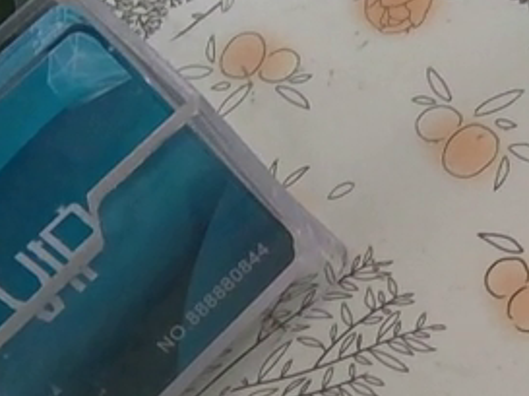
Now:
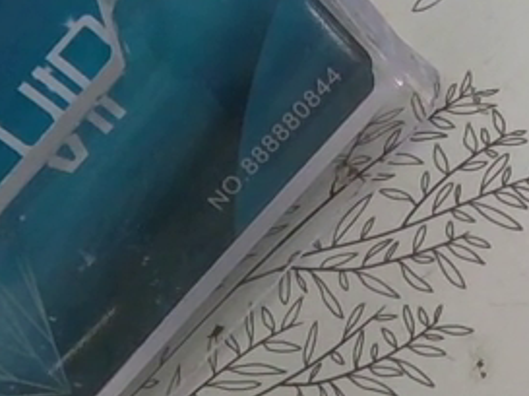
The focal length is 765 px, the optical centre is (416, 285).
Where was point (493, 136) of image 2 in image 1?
[387, 297]
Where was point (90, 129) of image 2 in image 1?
[68, 288]
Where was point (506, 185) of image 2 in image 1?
[397, 336]
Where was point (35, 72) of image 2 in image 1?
[30, 245]
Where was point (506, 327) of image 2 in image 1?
out of view
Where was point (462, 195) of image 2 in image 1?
[362, 343]
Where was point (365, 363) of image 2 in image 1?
out of view
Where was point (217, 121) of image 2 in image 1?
[169, 283]
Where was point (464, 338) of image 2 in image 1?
out of view
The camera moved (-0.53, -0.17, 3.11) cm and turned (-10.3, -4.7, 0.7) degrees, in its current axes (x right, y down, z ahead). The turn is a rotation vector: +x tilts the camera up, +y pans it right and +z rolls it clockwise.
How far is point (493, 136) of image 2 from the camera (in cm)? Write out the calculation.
Same point in image 1: (387, 297)
Lens distortion: small
With the camera's turn undone = (387, 297) rotated by (10.3, 4.7, -0.7) degrees = (449, 158)
Shift in x = 449 - 493 = -44 px
Pixels from centre = 449 - 416 = 33 px
Depth = (focal length × move right - pixels from centre × move ahead) / shift = (765 × (-0.53) - 33 × 3.11) / (-44) = (-405.45 - 102.63) / (-44) = -508.08 / (-44) = 11.5 cm
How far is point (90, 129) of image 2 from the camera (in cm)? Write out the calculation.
Same point in image 1: (68, 288)
Lens distortion: small
With the camera's turn undone = (68, 288) rotated by (10.3, 4.7, -0.7) degrees = (136, 155)
Shift in x = 136 - 90 = 46 px
Pixels from centre = 136 - 416 = -280 px
Depth = (focal length × move right - pixels from centre × move ahead) / shift = (765 × (-0.53) - (-280) × 3.11) / 46 = (-405.45 - (-870.8)) / 46 = 465.35 / 46 = 10.1 cm
